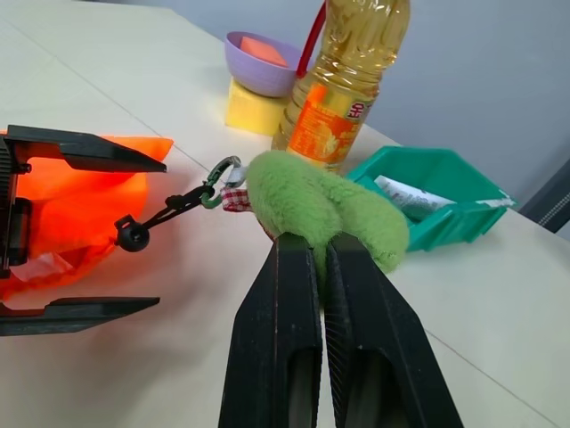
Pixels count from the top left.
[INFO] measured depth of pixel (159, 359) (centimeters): 22.4
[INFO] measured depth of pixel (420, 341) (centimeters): 6.1
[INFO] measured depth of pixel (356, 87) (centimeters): 38.1
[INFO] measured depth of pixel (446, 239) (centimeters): 40.9
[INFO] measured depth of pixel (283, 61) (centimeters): 49.5
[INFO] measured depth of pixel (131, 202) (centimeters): 28.7
